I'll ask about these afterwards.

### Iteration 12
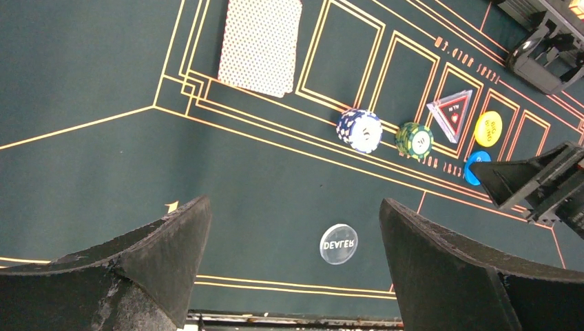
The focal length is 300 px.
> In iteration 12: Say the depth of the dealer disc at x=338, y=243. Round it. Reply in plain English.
About 36 centimetres.

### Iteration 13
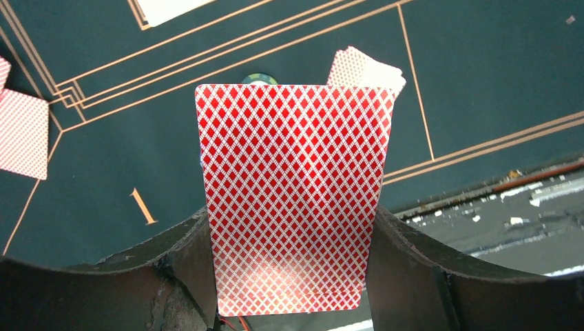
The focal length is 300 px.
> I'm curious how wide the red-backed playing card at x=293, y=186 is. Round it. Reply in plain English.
It measures about 6 centimetres.
